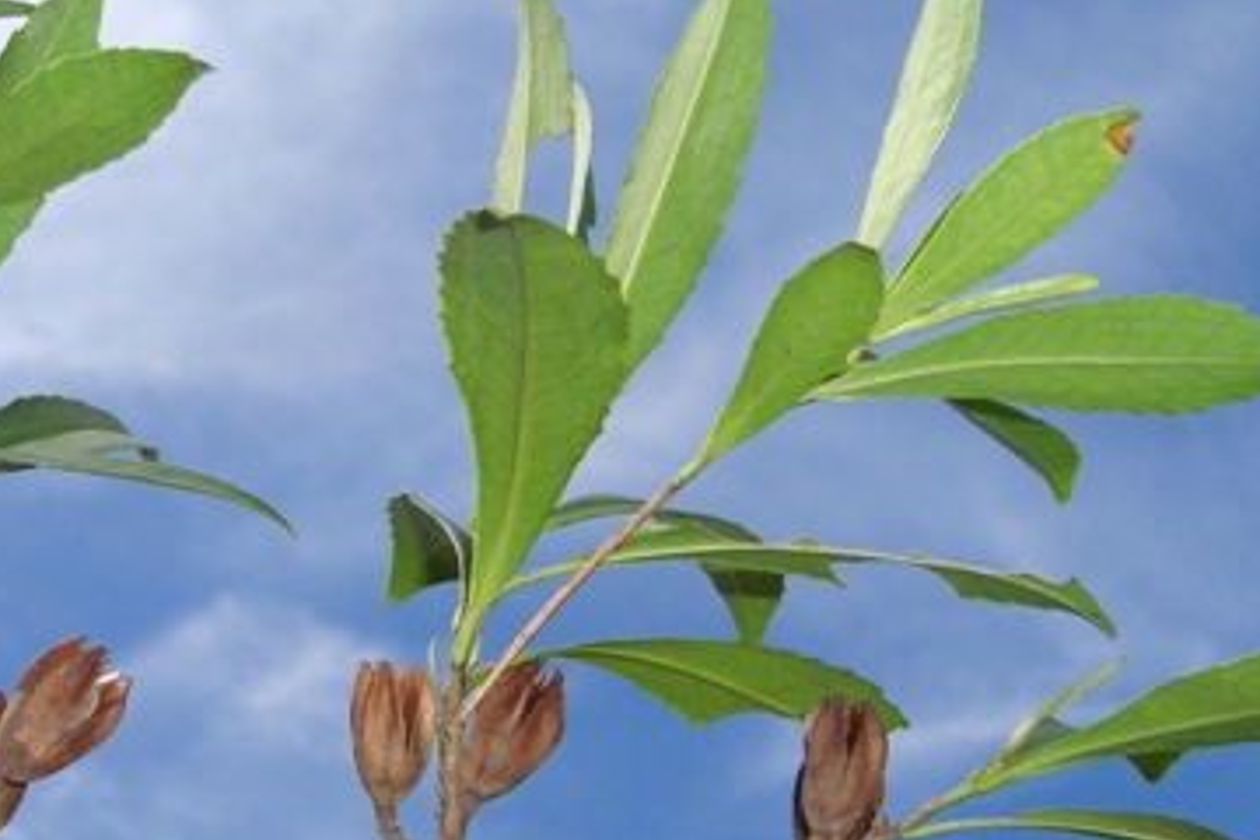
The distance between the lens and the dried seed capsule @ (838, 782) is 30.8 centimetres.
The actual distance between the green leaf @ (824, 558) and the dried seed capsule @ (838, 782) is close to 3.3 centimetres.
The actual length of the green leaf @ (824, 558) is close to 6.1 centimetres.
